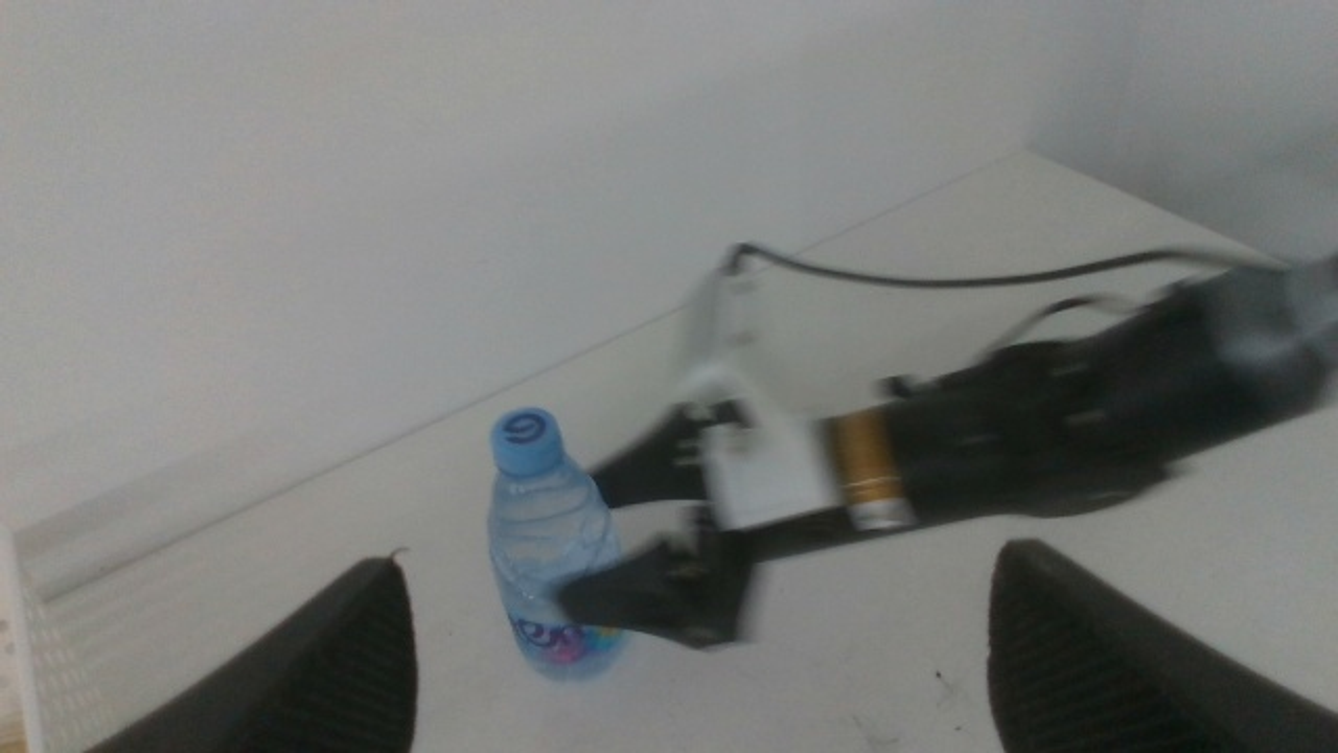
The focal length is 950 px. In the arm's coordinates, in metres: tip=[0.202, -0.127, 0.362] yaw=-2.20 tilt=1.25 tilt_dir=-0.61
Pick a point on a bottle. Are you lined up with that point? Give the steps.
Bottle: pixel (548, 549)
Spot straight below the gripper: below the image
Error right in the image ≈ -0.072 m
Error up in the image ≈ 0.213 m
Image right, in the arm's axes = (cos(yaw), sin(yaw)) = (cos(-2.20), sin(-2.20)) = (-0.589, -0.808)
Image up, in the arm's axes = (-sin(yaw), cos(yaw)) = (0.808, -0.589)
Move = error right · image right + error up · image up = -0.072 · (-0.589, -0.808) + 0.213 · (0.808, -0.589) = (0.215, -0.067) m
Goal = tip + move = (0.202, -0.127) + (0.215, -0.067) = (0.417, -0.194) m
Length of the move = √(0.215² + (-0.067)²) = 0.225 m
Lined up (within 0.02 m)? 0.225 ≥ 0.02, so no
